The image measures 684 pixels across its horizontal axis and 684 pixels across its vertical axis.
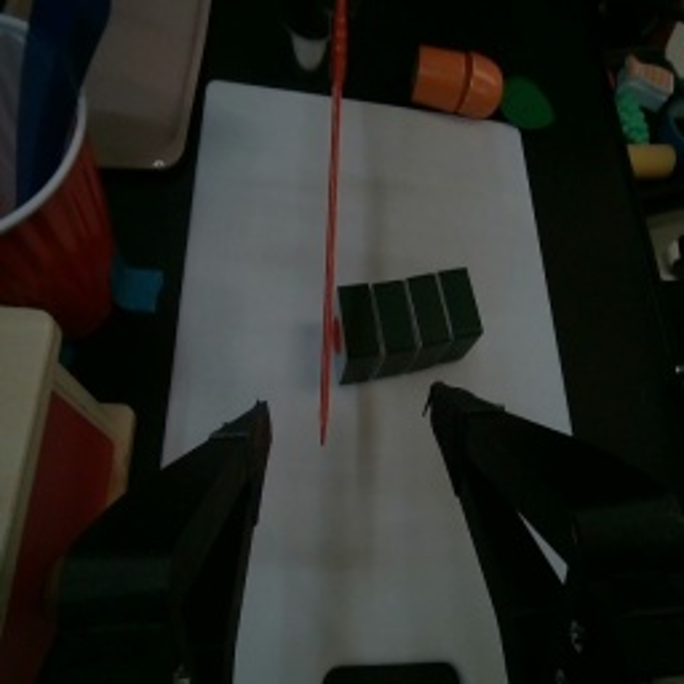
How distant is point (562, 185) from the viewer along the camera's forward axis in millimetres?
329

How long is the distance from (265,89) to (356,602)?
0.277 meters

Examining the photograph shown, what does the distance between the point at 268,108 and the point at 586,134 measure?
0.873 ft

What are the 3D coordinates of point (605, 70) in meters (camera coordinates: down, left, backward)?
(-0.190, -0.239, -0.371)

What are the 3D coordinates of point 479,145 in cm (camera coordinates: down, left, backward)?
(-12.2, -10.9, -32.6)

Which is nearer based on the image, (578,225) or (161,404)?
(161,404)

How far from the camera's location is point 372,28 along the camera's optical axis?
34.7 cm

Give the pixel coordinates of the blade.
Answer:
(332, 241)

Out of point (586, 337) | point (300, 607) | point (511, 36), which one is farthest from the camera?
point (511, 36)

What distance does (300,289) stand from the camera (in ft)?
0.902

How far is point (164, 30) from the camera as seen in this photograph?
317 millimetres

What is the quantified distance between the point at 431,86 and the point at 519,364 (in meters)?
0.172

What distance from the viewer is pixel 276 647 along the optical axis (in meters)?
0.219

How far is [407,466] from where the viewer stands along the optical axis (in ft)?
0.830

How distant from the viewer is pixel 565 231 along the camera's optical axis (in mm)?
318

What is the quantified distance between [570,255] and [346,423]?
20.2 cm

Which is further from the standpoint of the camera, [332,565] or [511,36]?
[511,36]

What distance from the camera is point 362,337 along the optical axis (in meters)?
0.236
